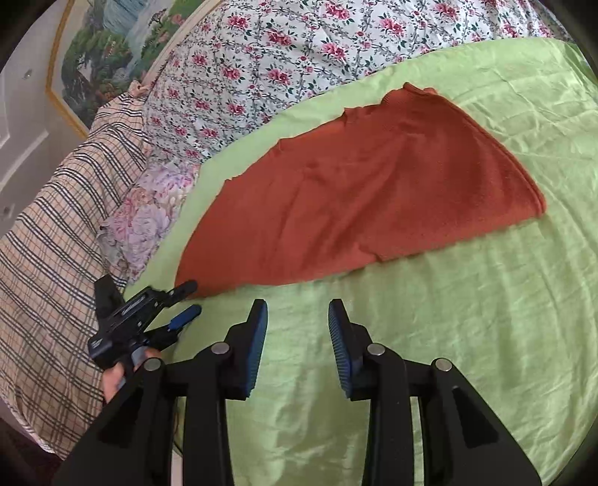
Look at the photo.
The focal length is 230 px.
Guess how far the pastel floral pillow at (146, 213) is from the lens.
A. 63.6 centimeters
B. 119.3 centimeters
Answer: A. 63.6 centimeters
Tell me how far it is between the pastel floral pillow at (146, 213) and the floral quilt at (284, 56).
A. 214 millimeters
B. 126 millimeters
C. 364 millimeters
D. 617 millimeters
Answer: D. 617 millimeters
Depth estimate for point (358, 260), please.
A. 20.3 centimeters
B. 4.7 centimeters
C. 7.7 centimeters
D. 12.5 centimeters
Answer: A. 20.3 centimeters
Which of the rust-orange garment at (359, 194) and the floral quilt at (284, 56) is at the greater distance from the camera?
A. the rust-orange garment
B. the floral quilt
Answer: B. the floral quilt
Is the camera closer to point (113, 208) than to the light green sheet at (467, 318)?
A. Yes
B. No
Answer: B. No
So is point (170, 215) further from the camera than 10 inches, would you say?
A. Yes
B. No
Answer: A. Yes
